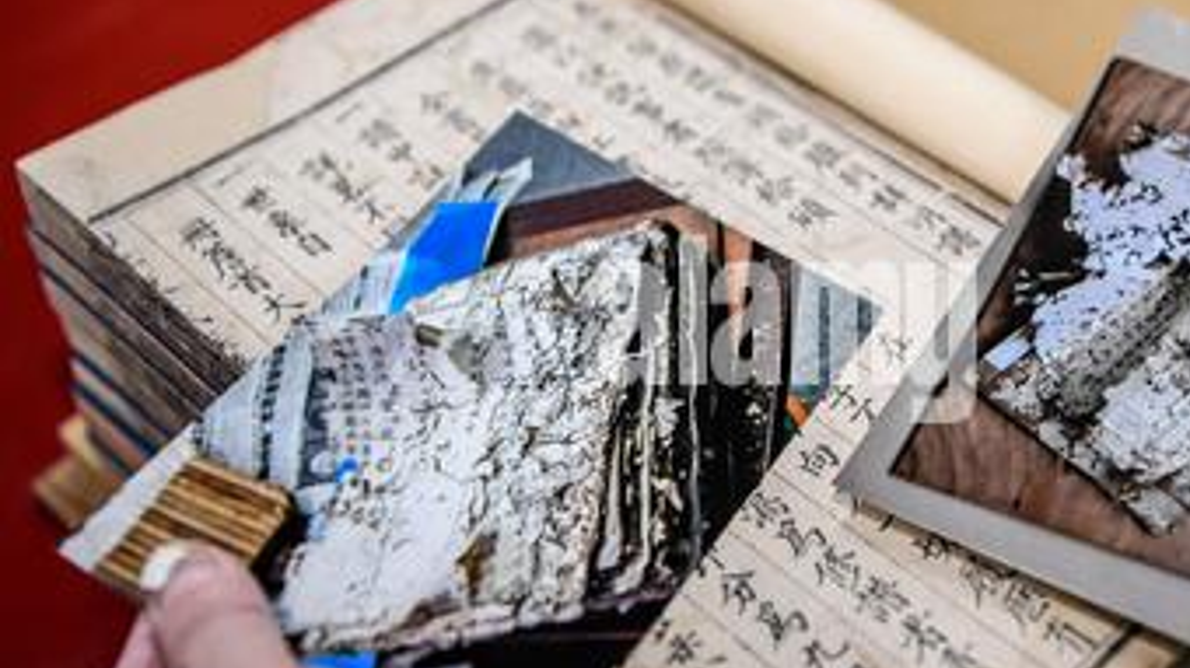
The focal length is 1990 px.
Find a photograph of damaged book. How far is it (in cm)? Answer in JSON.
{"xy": [516, 410], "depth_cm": 44.4}
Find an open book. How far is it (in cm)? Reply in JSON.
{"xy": [726, 134], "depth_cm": 50.5}
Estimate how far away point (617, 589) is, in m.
0.422
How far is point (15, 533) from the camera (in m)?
0.535
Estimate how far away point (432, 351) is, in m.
0.452
